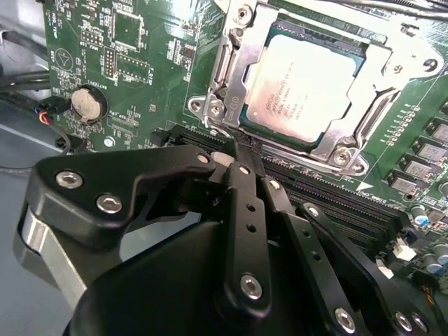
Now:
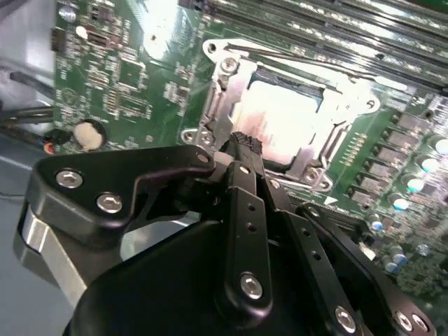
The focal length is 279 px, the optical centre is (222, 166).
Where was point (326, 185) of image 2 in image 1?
[360, 168]
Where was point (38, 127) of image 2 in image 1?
[39, 93]
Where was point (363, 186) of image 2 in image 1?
[409, 172]
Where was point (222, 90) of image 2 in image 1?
[235, 48]
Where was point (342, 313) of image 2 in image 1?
on the gripper
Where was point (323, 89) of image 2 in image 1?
[367, 45]
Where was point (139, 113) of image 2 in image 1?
[140, 77]
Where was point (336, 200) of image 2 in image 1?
[371, 187]
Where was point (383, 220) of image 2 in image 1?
[431, 214]
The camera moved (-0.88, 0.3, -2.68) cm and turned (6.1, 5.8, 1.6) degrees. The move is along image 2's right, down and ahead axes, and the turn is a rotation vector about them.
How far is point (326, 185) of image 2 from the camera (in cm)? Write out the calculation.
Same point in image 1: (360, 168)
Lens distortion: small
With the camera's turn undone = (360, 168) rotated by (-6.1, -5.8, -1.6) degrees = (327, 194)
Shift in y = 194 − 185 = 9 px, too small to triangulate
Depth ≈ 18.1 cm
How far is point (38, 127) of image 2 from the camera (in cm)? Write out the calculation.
Same point in image 1: (39, 93)
Lens distortion: small
With the camera's turn undone = (39, 93) rotated by (-6.1, -5.8, -1.6) degrees = (-1, 125)
Shift in x = -1 − 38 = -39 px
Pixels from centre = -1 − 222 = -223 px
Depth = (focal length × move right − pixels from centre × move ahead) ÷ shift = (279 × (-0.88) − (-223) × (-2.68)) ÷ (-39) = (-245.52 − 597.64) ÷ (-39) = -843.16 ÷ (-39) = 21.6 cm
